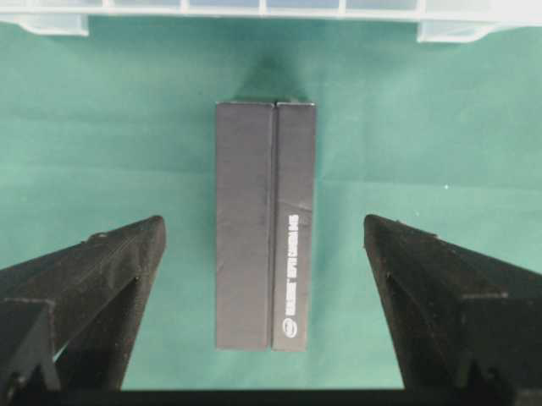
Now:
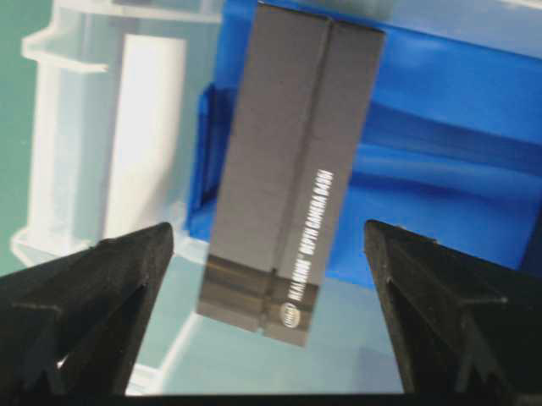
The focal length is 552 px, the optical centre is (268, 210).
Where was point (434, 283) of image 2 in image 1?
on the gripper
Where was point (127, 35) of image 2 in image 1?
out of view
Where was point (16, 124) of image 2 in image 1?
out of view
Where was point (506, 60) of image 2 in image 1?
out of view
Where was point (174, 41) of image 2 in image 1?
out of view
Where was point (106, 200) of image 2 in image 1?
out of view
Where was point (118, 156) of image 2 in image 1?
out of view
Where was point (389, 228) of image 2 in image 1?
on the gripper
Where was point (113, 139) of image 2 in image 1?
out of view
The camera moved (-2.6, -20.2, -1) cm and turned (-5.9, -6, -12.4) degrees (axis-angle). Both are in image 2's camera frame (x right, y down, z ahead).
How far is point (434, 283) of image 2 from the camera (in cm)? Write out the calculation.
Same point in image 1: it moves with the camera, so can't triangulate
Depth: about 10.0 cm
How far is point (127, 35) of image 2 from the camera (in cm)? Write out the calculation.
Same point in image 1: out of view, so can't triangulate
Depth: about 22.0 cm
